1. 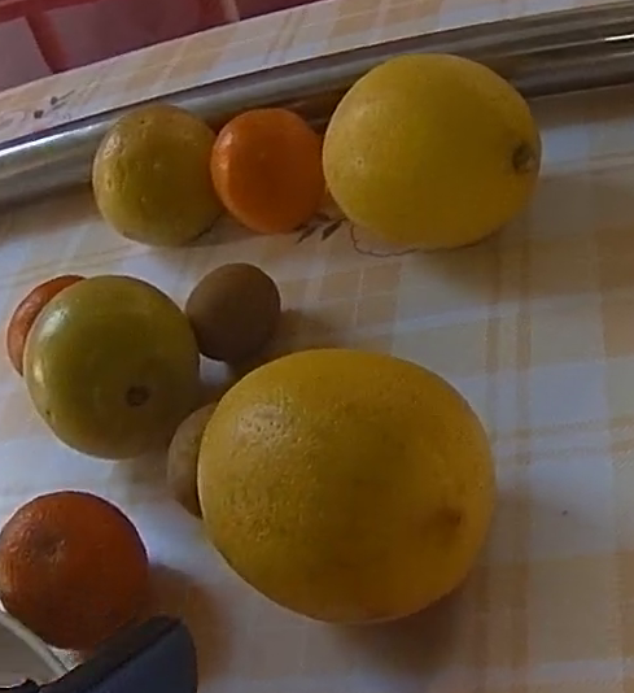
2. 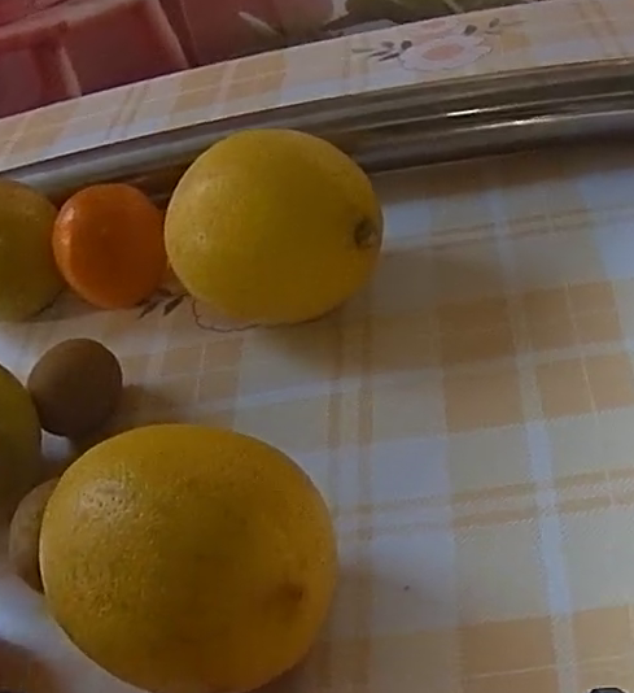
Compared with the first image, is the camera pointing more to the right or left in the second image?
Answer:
Right.
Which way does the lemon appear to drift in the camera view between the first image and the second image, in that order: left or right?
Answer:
Left.
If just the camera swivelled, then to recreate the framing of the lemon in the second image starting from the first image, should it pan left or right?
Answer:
Right.
